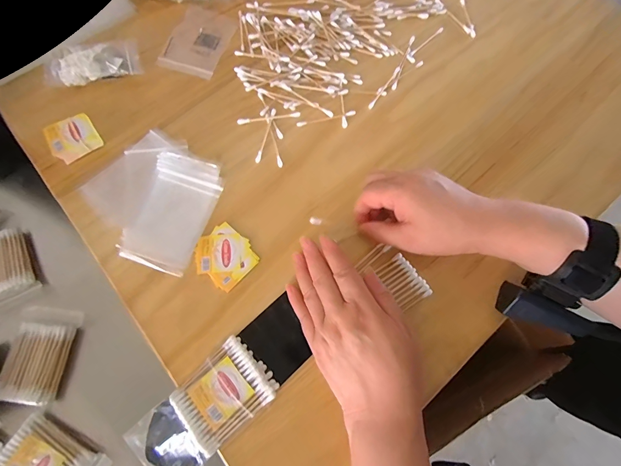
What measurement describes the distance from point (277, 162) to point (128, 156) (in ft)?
0.533

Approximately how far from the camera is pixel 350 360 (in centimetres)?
26.0

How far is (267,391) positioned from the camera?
28.1 centimetres

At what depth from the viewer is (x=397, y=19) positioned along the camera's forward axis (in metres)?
0.449

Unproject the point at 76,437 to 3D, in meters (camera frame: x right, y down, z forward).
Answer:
(-0.231, 0.202, 0.319)

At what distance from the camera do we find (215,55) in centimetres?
41.3

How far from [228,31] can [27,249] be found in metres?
0.365

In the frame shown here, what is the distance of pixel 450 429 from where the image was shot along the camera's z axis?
1.319ft

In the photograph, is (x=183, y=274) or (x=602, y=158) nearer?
(x=183, y=274)

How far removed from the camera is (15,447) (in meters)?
0.295

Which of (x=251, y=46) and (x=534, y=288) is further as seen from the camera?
(x=251, y=46)

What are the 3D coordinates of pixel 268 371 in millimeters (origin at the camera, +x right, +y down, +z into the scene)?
(-38, 124, 290)

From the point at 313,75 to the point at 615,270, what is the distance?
0.359m

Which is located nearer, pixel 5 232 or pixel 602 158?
pixel 5 232

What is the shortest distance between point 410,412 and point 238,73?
15.89 inches

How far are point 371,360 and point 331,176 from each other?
0.204m

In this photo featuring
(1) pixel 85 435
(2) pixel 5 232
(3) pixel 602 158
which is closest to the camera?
(1) pixel 85 435

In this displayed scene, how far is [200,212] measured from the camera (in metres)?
0.340

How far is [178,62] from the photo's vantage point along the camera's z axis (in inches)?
16.01

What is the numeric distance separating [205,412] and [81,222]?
0.227 m

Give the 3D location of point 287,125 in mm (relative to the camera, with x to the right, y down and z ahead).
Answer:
(-27, -128, 383)

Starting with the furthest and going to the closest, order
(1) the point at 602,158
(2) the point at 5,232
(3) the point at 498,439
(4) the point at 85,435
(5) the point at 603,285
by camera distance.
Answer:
1. (3) the point at 498,439
2. (1) the point at 602,158
3. (2) the point at 5,232
4. (4) the point at 85,435
5. (5) the point at 603,285

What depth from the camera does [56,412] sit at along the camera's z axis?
326 millimetres
